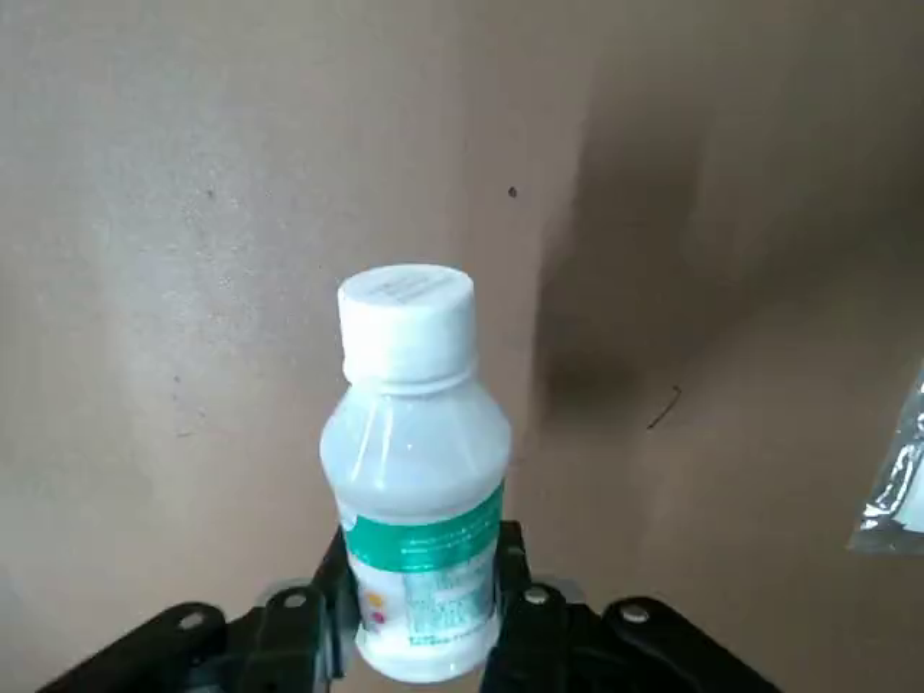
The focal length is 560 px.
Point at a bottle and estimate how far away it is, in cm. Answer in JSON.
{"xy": [415, 439], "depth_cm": 11.1}
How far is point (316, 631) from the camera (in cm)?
9.7
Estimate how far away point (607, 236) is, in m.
0.180
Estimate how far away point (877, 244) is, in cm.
17.1
